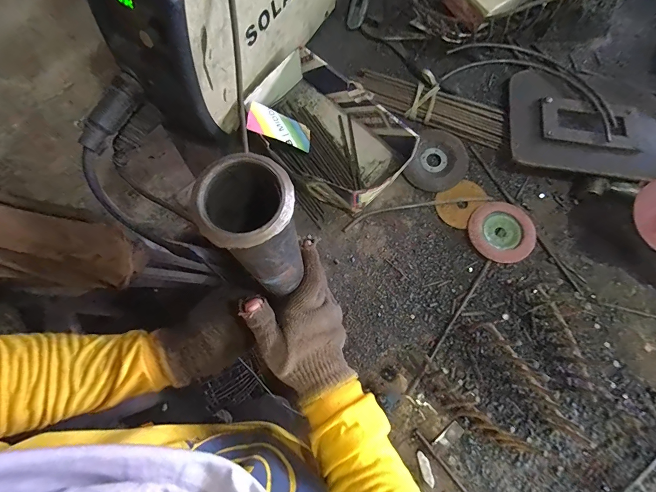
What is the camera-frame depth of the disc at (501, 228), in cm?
47.8
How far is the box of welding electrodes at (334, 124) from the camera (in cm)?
49.1
